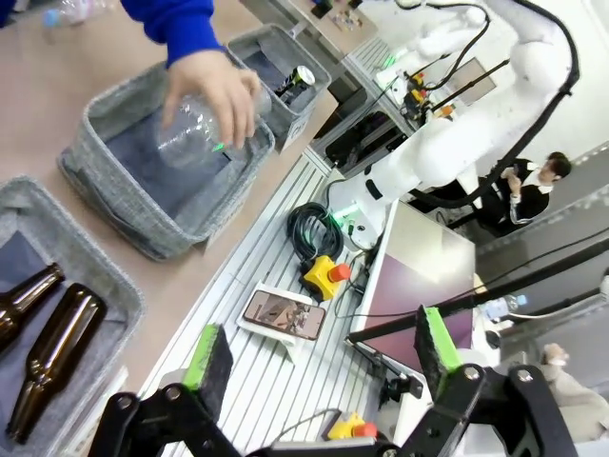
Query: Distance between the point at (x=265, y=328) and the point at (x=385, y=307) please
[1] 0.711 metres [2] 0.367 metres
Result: 2
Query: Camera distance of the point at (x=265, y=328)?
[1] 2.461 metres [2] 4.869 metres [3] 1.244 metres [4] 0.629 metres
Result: 4
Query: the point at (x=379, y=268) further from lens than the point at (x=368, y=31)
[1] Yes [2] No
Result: 2
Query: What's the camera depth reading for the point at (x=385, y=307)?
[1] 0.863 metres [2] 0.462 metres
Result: 1
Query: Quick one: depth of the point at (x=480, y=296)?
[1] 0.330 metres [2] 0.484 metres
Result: 2
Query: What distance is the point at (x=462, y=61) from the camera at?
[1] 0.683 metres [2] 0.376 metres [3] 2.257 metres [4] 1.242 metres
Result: 3
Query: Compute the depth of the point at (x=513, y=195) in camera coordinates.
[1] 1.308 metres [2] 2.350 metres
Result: 2
